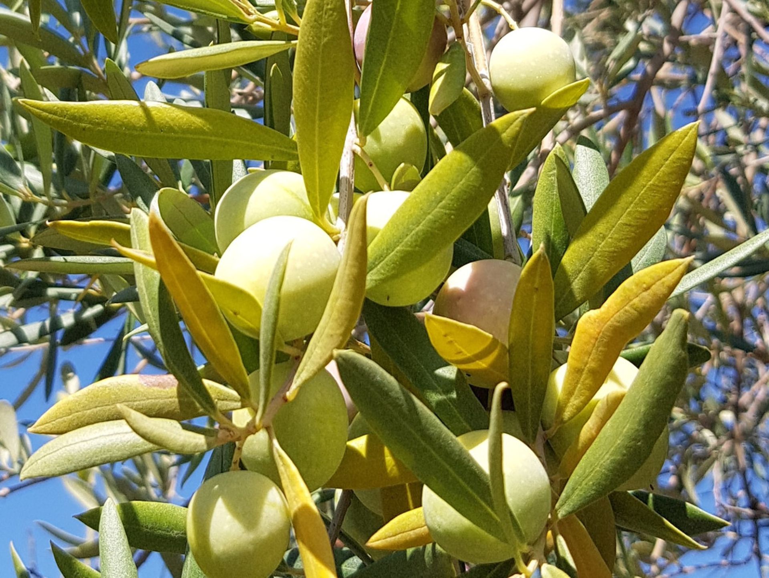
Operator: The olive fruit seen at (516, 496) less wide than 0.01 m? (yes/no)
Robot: no
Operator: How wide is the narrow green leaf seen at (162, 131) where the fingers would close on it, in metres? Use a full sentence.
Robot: The estimated width of the narrow green leaf seen at (162, 131) is 0.010 m.
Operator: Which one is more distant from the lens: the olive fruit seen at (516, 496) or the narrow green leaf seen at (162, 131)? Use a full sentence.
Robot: Of the two, the olive fruit seen at (516, 496) and the narrow green leaf seen at (162, 131), the farther is the narrow green leaf.
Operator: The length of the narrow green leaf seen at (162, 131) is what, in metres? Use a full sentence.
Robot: The overall length of the narrow green leaf seen at (162, 131) works out to 0.054 m.
